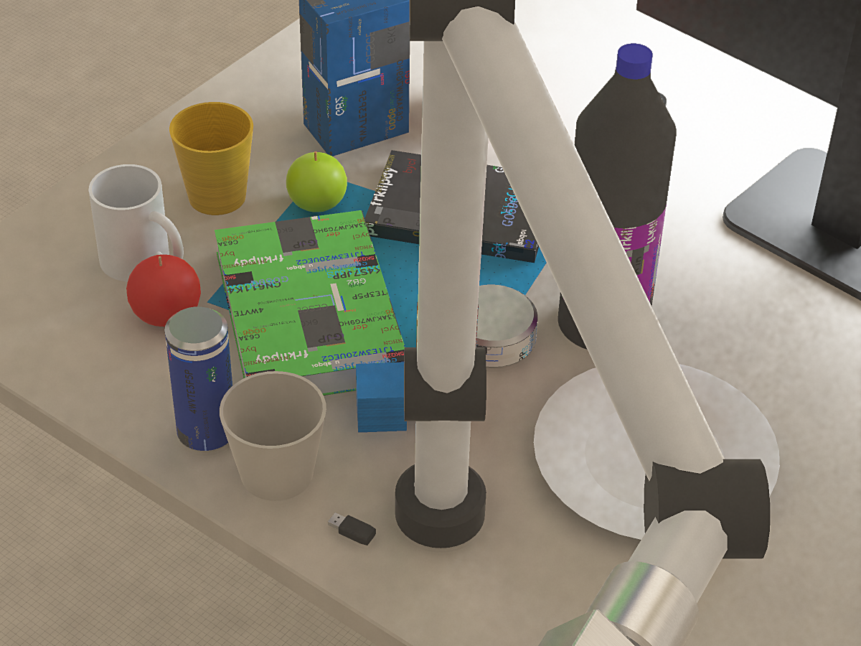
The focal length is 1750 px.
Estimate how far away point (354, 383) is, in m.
1.608
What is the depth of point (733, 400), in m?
1.592
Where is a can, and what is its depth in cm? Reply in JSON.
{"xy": [199, 375], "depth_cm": 148.3}
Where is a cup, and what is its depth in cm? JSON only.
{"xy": [274, 422], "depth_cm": 154.0}
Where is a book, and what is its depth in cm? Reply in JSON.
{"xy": [308, 298], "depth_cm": 165.7}
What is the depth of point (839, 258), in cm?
174.4
